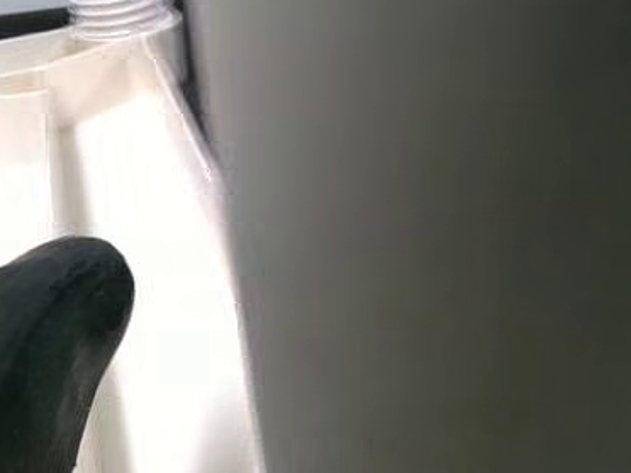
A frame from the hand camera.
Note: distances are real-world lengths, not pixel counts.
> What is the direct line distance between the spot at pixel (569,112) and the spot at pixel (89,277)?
5.6 cm
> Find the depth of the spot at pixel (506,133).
7.5 cm
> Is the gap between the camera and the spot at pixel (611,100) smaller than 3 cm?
No
